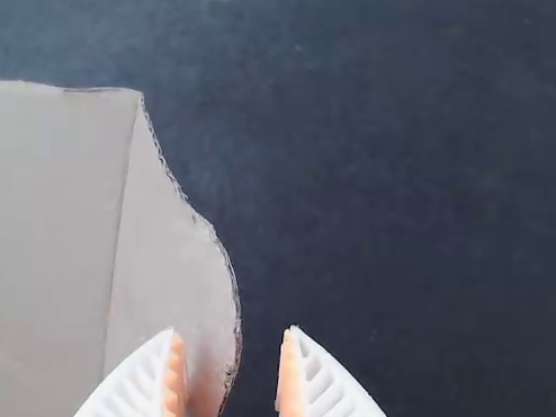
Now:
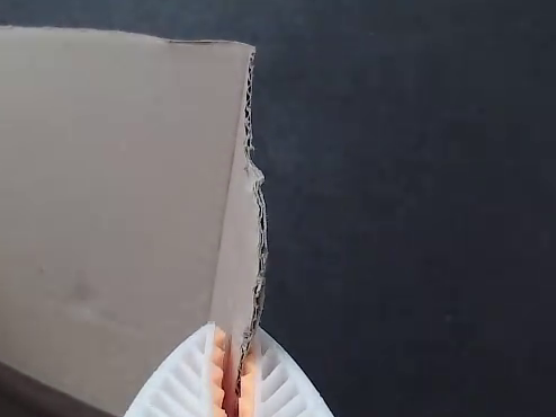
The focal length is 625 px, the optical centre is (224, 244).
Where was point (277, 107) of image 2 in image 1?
[201, 130]
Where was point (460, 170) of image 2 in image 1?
[391, 182]
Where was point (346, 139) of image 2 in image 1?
[270, 158]
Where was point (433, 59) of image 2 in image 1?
[363, 68]
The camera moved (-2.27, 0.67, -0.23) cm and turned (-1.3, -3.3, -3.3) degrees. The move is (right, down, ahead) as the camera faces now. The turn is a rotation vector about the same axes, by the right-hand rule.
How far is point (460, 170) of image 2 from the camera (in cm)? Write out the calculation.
In image 1: (391, 182)
Lens distortion: too large to triangulate
Depth ≈ 35.2 cm
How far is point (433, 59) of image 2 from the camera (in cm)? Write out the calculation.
In image 1: (363, 68)
Lens distortion: too large to triangulate
Depth ≈ 41.6 cm
